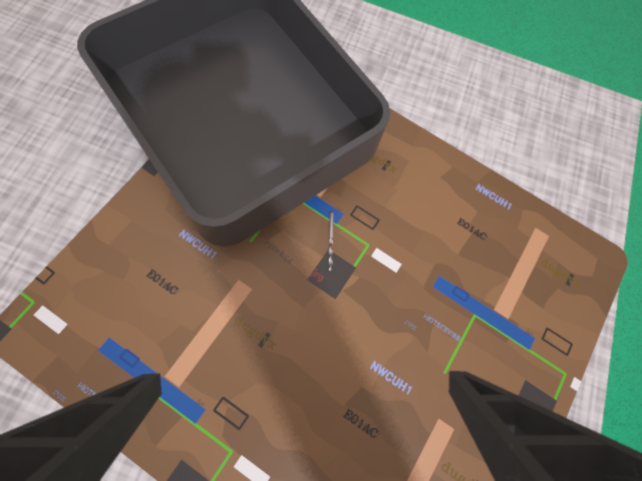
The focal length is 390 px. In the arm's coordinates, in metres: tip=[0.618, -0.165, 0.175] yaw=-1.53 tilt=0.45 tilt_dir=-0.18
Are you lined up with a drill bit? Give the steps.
Drill bit: pixel (330, 239)
Going straight down, the gripper lands at: (293, 369)
Error right in the image ≈ 0.034 m
Error up in the image ≈ 0.115 m
Image right, in the arm's axes = (cos(yaw), sin(yaw)) = (cos(-1.53), sin(-1.53)) = (0.041, -0.999)
Image up, in the arm's axes = (-sin(yaw), cos(yaw)) = (0.999, 0.041)
Move = error right × image right + error up × image up = 0.034 × (0.041, -0.999) + 0.115 × (0.999, 0.041) = (0.116, -0.029) m
Target = tip + move = (0.618, -0.165) + (0.116, -0.029) = (0.734, -0.194) m
Length of the move = √(0.116² + (-0.029)²) = 0.120 m
Lined up (within 0.02 m)? 0.120 ≥ 0.02, so no
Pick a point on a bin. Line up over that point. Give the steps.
Bin: pixel (236, 105)
Going straight down, the gripper lands at: (293, 369)
Error right in the image ≈ -0.062 m
Error up in the image ≈ 0.258 m
Image right, in the arm's axes = (cos(yaw), sin(yaw)) = (cos(-1.53), sin(-1.53)) = (0.041, -0.999)
Image up, in the arm's axes = (-sin(yaw), cos(yaw)) = (0.999, 0.041)
Move = error right × image right + error up × image up = -0.062 × (0.041, -0.999) + 0.258 × (0.999, 0.041) = (0.255, 0.073) m
Target = tip + move = (0.618, -0.165) + (0.255, 0.073) = (0.873, -0.092) m
Length of the move = √(0.255² + 0.073²) = 0.265 m
Lined up before the move (within 0.02 m)? 0.265 ≥ 0.02, so no
